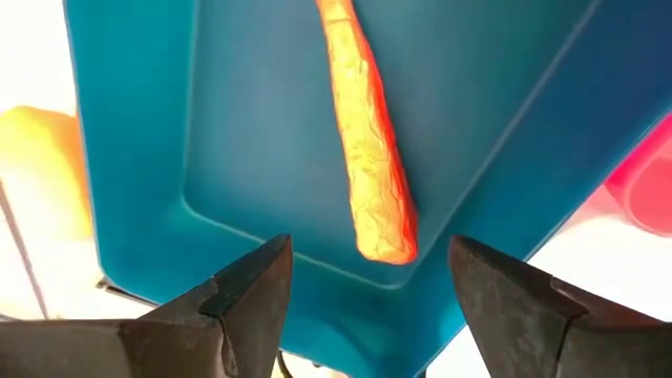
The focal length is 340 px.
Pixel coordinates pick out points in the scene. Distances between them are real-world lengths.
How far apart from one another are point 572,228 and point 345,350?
15.2cm

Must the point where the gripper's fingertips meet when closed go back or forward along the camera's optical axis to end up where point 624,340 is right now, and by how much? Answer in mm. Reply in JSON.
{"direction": "back", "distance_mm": 62}

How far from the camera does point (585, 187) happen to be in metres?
0.11

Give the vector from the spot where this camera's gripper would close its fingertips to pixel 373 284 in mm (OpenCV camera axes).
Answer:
(14, 47, 137)

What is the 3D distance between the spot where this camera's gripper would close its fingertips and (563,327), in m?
0.06

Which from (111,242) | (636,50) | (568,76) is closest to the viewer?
(636,50)

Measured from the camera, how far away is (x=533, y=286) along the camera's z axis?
6.9cm

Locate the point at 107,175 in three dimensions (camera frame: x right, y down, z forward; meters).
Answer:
(-0.109, -0.008, 0.158)

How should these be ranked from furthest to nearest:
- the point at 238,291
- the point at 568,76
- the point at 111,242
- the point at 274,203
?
the point at 274,203, the point at 111,242, the point at 568,76, the point at 238,291

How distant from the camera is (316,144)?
0.648 feet

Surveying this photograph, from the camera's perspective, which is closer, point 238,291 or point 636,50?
point 238,291

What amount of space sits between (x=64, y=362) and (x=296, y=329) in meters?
0.18

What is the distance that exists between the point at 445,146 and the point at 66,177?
0.21m

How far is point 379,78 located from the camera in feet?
0.53

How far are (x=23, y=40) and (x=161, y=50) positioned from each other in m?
0.11

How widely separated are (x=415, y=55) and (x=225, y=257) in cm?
17.4

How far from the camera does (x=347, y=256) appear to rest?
0.782ft

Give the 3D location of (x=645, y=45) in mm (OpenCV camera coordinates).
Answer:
(100, -48, 111)

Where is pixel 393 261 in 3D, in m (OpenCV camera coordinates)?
(0.029, 0.038, 0.187)

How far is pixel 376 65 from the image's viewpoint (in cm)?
16.8

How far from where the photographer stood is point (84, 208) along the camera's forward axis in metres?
0.19

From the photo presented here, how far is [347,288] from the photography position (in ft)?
0.79

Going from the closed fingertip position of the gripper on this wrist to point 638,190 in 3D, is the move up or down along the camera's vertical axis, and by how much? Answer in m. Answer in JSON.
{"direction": "up", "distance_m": 0.020}

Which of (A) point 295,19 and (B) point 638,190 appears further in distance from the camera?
(A) point 295,19

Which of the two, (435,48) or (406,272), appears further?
(406,272)

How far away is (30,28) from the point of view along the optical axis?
0.630ft

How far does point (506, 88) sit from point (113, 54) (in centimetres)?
17.2
